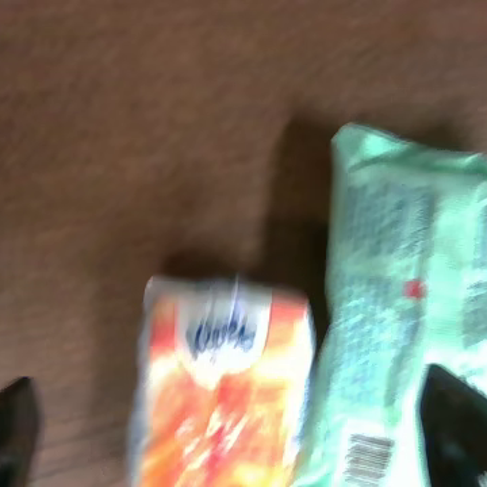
how much the gripper must go left-right, up-down and front-back for touching the black barcode at 367,452? Use a full sentence.
The hand-frame displacement from the fingertips to the black barcode at 367,452 is 4.7 centimetres to the right, 4.4 centimetres down and 2.2 centimetres forward.
